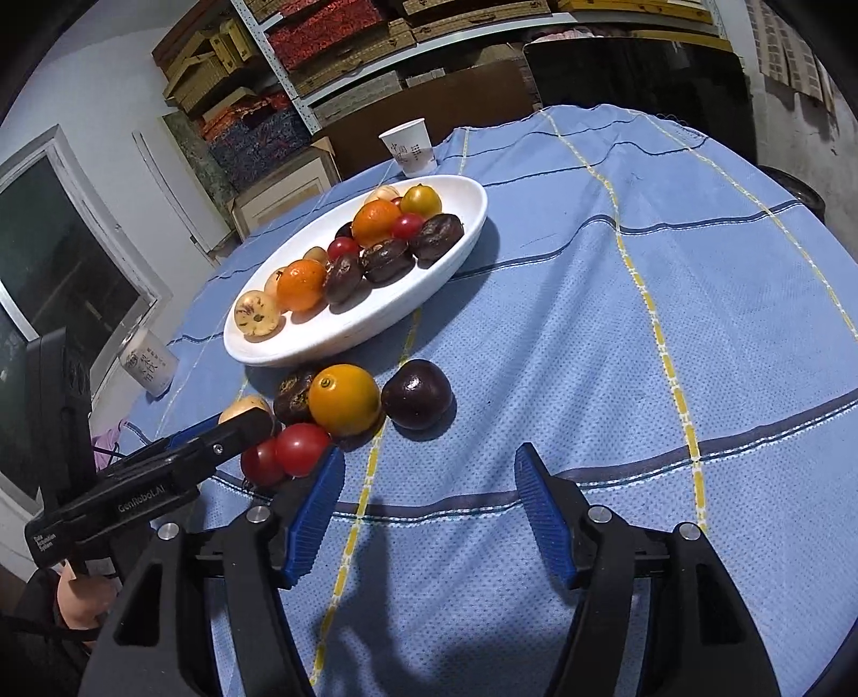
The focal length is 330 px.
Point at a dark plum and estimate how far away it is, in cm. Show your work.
Pixel: (417, 394)
Edges: (392, 421), (443, 373)
Size in the image = sqrt((443 - 392)^2 + (421 - 373)^2) = 70 px
True size ≈ 3.2 cm
Distance from the camera = focal length * true size / size in the image = 330 * 3.2 / 70 = 15.1 cm
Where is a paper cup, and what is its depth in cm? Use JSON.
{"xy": [411, 145], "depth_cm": 40.0}
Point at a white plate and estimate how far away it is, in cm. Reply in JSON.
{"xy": [301, 354], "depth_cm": 17.8}
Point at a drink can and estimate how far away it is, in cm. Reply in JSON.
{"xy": [148, 362], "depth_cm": 30.6}
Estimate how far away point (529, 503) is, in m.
0.097
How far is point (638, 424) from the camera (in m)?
0.116
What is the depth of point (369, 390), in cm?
15.9
